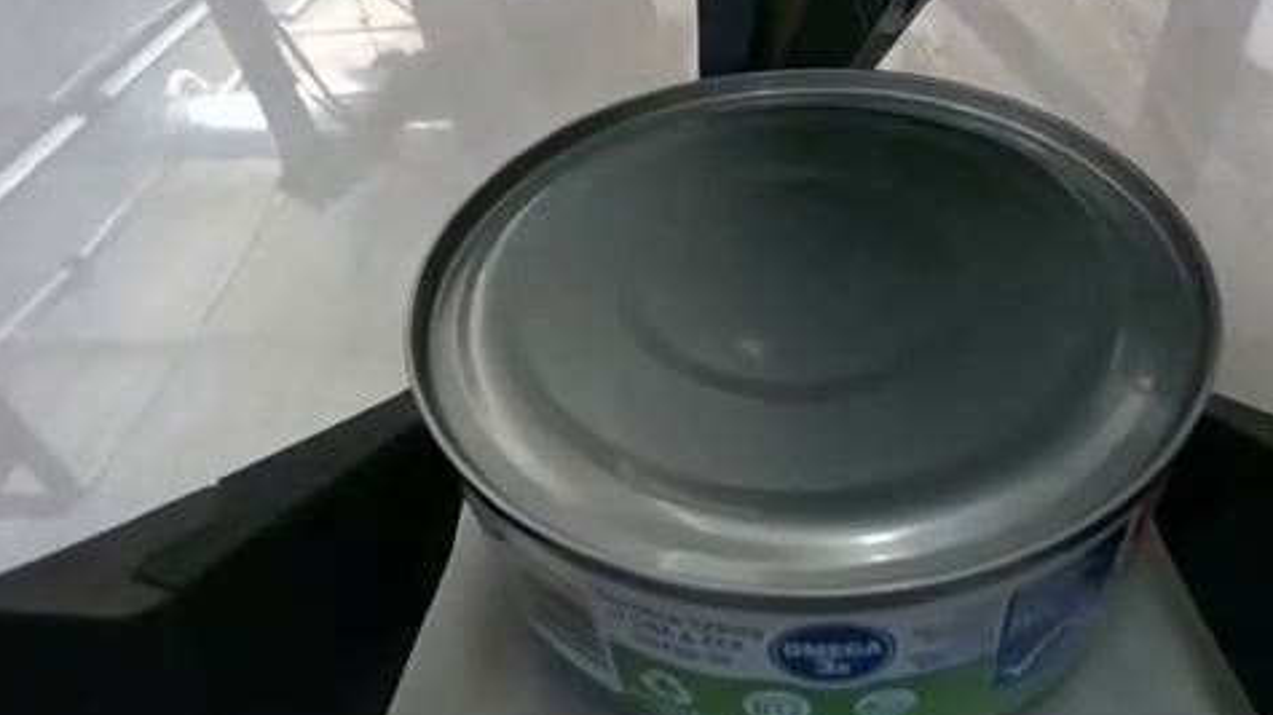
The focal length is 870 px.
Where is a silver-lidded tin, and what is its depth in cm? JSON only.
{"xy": [816, 373], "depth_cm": 8.6}
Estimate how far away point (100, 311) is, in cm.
15.8
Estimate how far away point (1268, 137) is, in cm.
19.2
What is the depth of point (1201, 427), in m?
0.092
